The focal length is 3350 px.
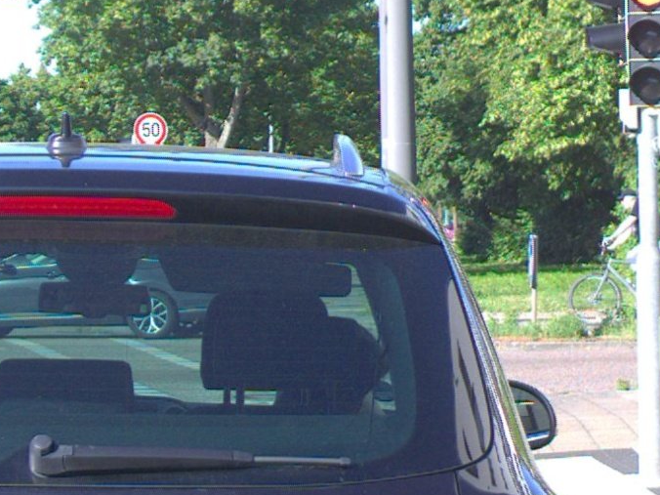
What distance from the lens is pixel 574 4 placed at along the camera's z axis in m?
51.3

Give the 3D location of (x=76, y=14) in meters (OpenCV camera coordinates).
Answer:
(-5.23, -4.78, 69.01)

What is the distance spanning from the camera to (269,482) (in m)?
4.72

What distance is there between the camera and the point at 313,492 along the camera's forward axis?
476cm

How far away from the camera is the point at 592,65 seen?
4984 centimetres

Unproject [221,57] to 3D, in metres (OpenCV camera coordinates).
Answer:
(-2.17, -3.77, 66.81)

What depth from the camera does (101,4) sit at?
220 ft

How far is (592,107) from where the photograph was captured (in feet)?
161

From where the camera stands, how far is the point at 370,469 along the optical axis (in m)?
4.71

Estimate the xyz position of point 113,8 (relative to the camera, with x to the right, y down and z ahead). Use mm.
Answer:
(-4390, -4813, 67792)

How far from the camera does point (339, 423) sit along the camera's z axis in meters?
4.93

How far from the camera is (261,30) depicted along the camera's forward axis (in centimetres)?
6844
